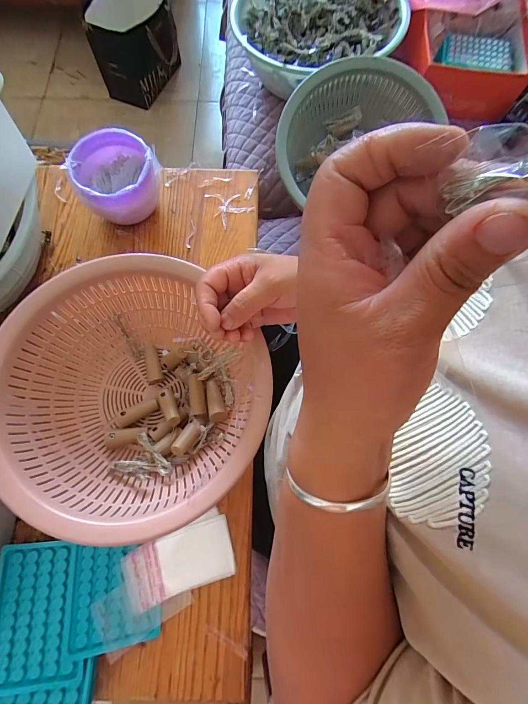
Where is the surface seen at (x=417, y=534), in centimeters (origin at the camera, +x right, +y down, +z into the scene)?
(8.4, 10.0, 19.4)

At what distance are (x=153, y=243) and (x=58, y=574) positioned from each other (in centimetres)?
43.4

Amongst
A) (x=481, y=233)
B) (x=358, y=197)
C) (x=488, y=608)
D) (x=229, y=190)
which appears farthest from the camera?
(x=229, y=190)

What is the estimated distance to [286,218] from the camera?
66.6 centimetres

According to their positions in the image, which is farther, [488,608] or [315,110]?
[315,110]

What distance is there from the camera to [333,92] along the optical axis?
0.564 m

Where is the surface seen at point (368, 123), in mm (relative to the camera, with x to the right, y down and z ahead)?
(197, -433, 620)

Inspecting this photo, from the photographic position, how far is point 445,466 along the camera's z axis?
199mm

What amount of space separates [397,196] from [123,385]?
410 millimetres

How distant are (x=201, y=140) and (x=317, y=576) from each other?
1.436 m

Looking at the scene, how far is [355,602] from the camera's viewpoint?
194 mm

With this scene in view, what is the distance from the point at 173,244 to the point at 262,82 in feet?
1.438

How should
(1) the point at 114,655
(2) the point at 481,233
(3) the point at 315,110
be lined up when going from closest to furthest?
(2) the point at 481,233 < (1) the point at 114,655 < (3) the point at 315,110

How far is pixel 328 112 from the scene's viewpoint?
60.3 cm

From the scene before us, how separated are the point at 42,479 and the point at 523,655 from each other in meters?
0.382

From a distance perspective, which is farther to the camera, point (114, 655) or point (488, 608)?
point (114, 655)

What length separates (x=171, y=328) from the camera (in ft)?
1.495

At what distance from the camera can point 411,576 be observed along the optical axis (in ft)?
0.629

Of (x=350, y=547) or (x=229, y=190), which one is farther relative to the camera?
(x=229, y=190)

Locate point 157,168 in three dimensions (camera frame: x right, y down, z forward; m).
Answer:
(-0.154, -0.268, 0.472)

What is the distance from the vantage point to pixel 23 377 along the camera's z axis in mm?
368

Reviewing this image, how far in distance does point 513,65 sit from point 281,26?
428 millimetres

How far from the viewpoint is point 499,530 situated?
16.7 cm
